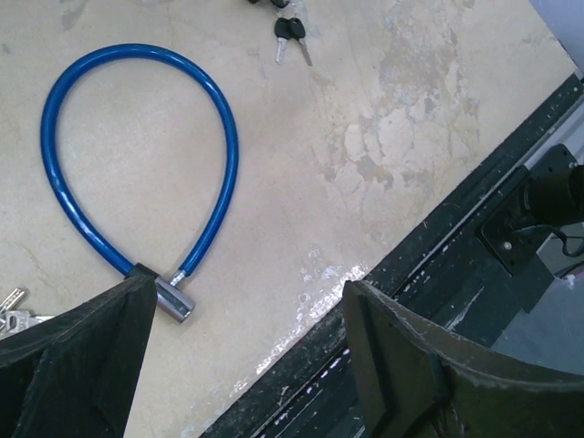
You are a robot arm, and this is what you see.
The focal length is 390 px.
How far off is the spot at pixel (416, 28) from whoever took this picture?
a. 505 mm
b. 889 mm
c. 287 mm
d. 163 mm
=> a
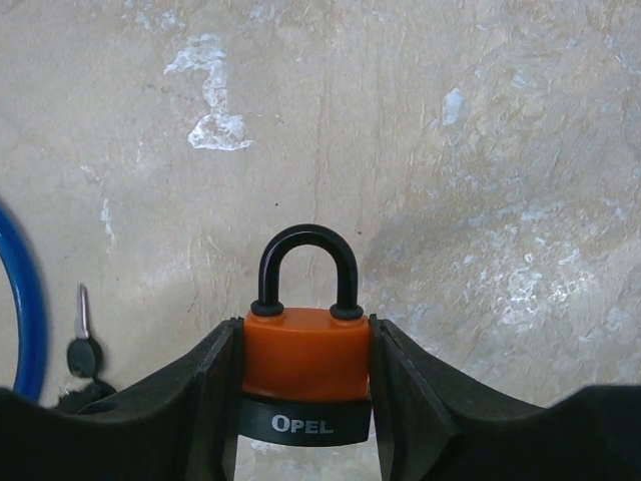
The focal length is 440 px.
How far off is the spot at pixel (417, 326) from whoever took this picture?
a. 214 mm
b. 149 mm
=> a
